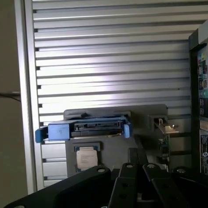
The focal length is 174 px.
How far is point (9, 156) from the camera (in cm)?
119.5
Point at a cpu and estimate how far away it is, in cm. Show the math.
Location: (86, 156)
Endpoints: (76, 159), (97, 157)
Size in pixels = √((97 − 76)² + (159 − 157)²) = 21 px
Real size ≈ 4.3 cm
Depth = focal length × real size ÷ size in pixels = 174 × 4.3 ÷ 21 = 35.6 cm
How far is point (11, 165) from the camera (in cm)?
119.6
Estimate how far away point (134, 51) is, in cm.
36.3
